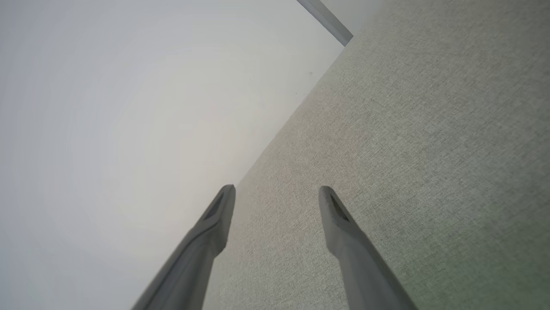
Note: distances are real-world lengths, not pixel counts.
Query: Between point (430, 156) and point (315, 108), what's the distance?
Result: 20.0 centimeters
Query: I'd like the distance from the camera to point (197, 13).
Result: 48.6 centimeters
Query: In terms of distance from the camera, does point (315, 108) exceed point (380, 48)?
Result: yes
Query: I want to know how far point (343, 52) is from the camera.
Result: 35.0 centimeters
